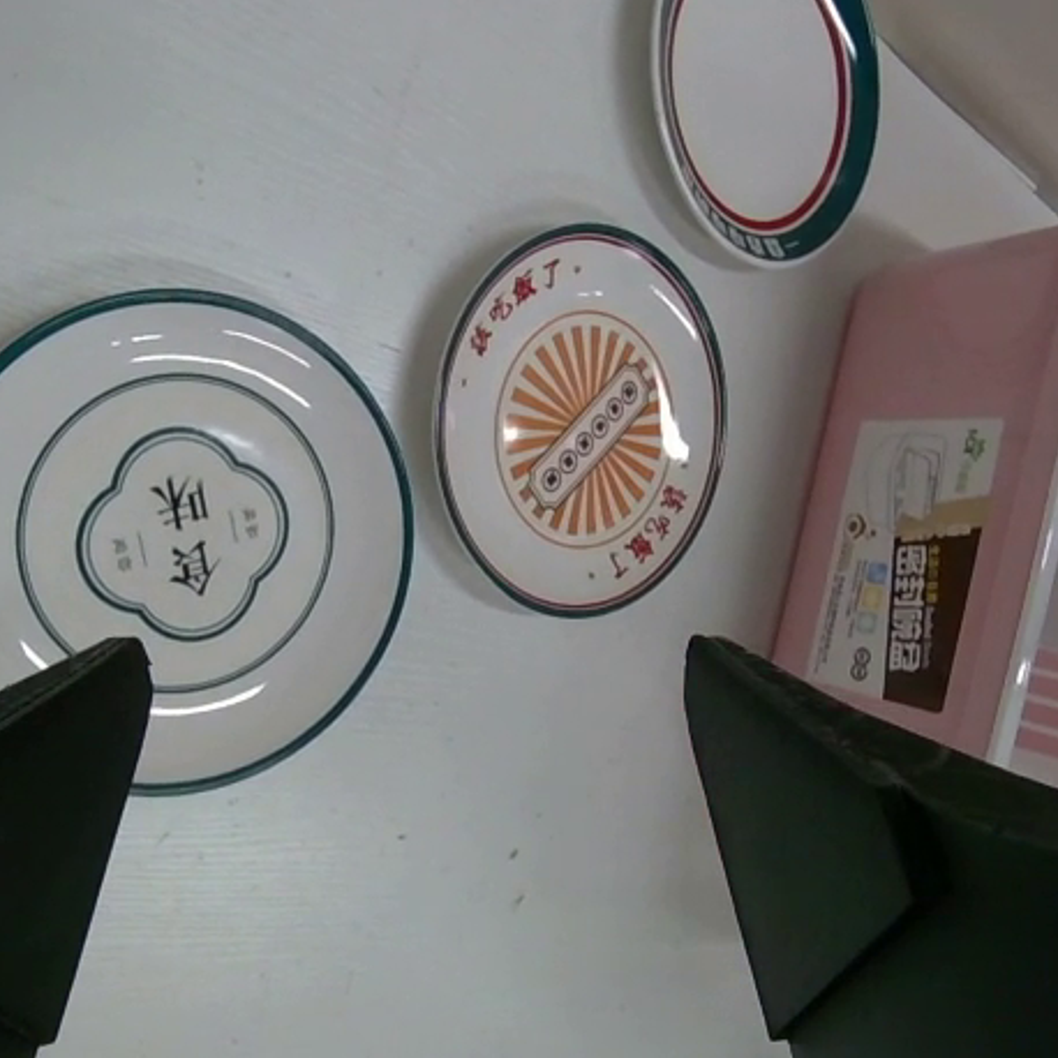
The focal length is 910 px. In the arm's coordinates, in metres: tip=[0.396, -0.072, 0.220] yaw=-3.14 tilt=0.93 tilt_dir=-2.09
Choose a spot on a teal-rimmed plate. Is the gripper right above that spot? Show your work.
Teal-rimmed plate: pixel (765, 72)
Spot straight below the gripper: (107, 550)
Error right in the picture ~ 0.335 m
Error up in the picture ~ 0.227 m
Picture right, in the arm's axes = (cos(yaw), sin(yaw)) = (cos(-3.14), sin(-3.14)) = (-1.000, -0.002)
Picture up, in the arm's axes = (-sin(yaw), cos(yaw)) = (0.002, -1.000)
Move = error right * picture right + error up * picture up = 0.335 * (-1.000, -0.002) + 0.227 * (0.002, -1.000) = (-0.335, -0.228) m
New position = tip + move = (0.396, -0.072) + (-0.335, -0.228) = (0.061, -0.300) m
Distance to move = sqrt((-0.335)**2 + (-0.228)**2) = 0.405 m
Lined up (within 0.02 m)? 0.405 >= 0.02, so no
